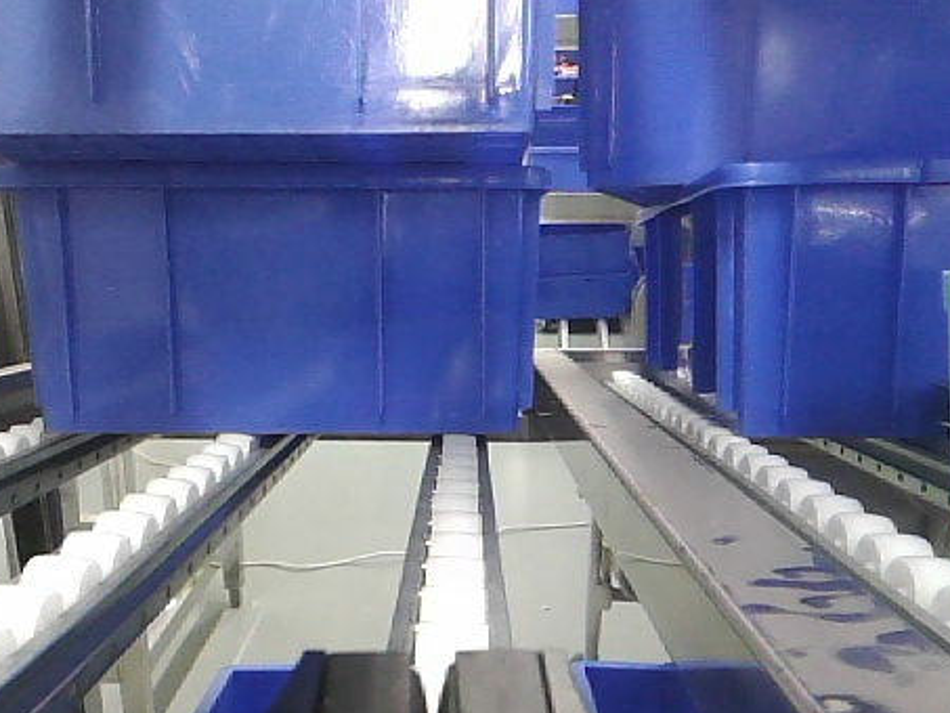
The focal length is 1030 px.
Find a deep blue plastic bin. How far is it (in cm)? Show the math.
Location: (267, 300)
Edges: (27, 297), (530, 301)
Size in the image = sqrt((530 - 27)^2 + (301 - 297)^2) = 503 px
Actual size: about 31.2 cm
Distance from the camera = focal length * actual size / size in the image = 1030 * 31.2 / 503 = 63.9 cm
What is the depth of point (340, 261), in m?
0.637
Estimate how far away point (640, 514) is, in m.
0.505
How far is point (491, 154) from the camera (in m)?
0.552
